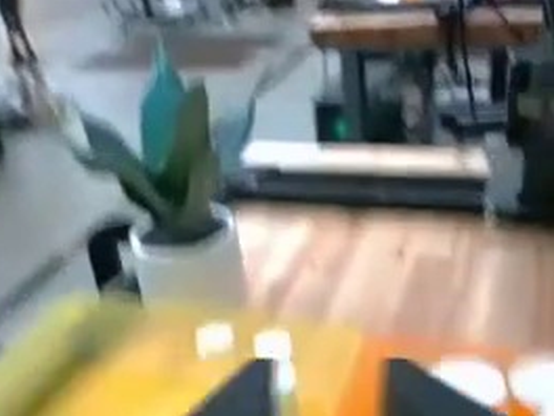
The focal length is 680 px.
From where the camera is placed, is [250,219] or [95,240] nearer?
[95,240]

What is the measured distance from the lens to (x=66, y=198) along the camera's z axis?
10.379ft

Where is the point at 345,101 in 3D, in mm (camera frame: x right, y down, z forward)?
(185, -284, 1884)

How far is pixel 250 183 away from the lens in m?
0.859

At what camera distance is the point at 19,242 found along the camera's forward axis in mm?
2804

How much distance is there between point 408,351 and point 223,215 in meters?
0.263

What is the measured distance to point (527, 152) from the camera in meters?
0.721

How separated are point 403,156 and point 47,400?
54.2 cm

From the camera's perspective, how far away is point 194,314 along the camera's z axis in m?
0.520

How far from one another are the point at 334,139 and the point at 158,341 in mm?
1677

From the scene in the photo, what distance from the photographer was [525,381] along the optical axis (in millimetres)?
405

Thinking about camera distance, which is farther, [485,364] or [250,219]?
[250,219]

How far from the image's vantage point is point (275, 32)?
502.3 centimetres

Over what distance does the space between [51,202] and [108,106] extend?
108.1cm

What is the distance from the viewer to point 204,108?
1.650ft

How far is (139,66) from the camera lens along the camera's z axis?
477.4 cm

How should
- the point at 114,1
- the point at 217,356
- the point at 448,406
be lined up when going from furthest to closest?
1. the point at 114,1
2. the point at 217,356
3. the point at 448,406

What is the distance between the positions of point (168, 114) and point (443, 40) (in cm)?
131.0

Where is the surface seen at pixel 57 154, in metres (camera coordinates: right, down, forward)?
(-1.183, -0.283, 3.711)

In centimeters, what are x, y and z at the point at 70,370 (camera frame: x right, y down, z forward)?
(-17.3, 13.6, 55.9)

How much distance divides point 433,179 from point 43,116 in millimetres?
3639

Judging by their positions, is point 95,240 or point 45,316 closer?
point 45,316

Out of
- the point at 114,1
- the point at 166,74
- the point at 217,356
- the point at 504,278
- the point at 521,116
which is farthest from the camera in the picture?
the point at 114,1
